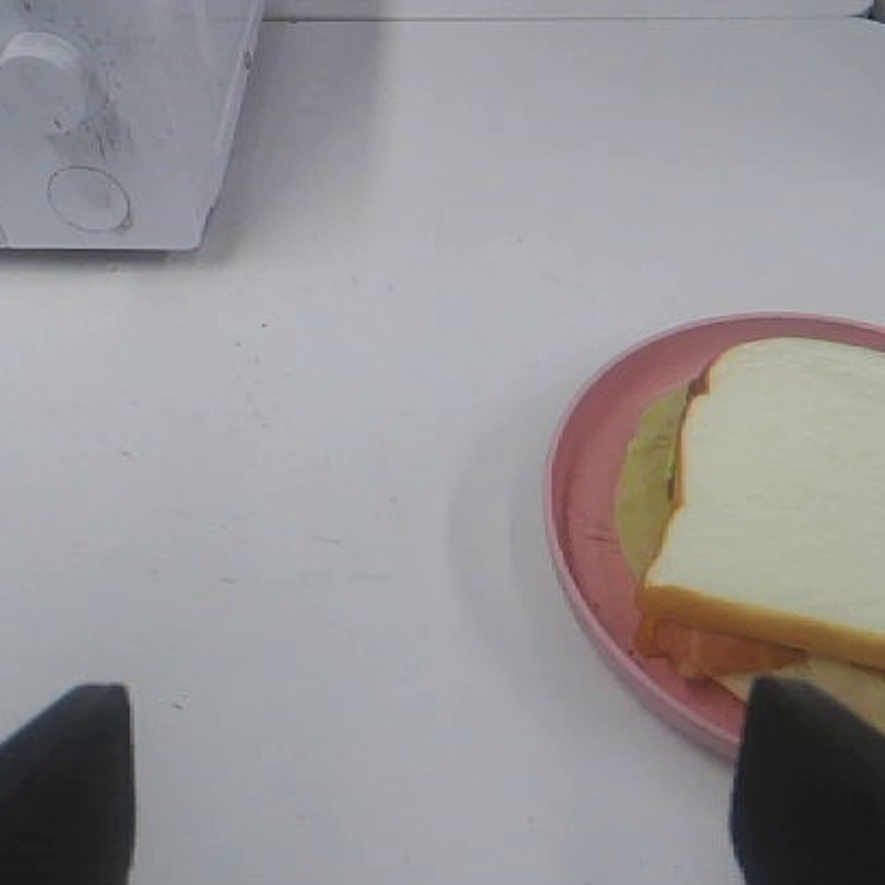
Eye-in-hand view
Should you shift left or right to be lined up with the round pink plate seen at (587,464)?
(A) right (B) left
A
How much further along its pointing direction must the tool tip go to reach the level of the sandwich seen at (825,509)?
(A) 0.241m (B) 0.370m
A
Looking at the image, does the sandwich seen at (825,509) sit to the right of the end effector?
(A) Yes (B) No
A
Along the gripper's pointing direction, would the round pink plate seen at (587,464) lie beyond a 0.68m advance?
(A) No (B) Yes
A
